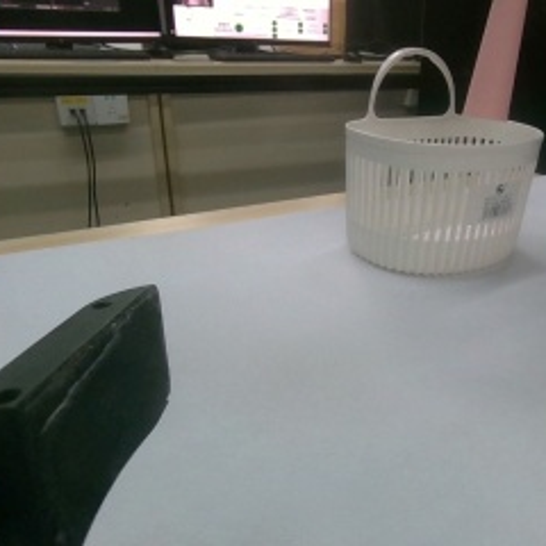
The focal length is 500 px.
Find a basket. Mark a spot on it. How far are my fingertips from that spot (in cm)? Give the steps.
Where the fingertips would meet: at (386, 305), depth ≈ 11.4 cm
Basket: at (442, 194), depth ≈ 33.9 cm
Ahead = object depth − fingertip depth = 33.9 − 11.4 = 22.5 cm
Right of the fingertips ≈ 5.7 cm
Down from the fingertips ≈ -6.1 cm
Straight-line distance = √(ahead² + right² + down²) = √(22.5² + 5.7² + (-6.1)²) = 24.0 cm
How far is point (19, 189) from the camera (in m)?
1.27
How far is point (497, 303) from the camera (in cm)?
34.1
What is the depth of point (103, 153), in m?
1.33
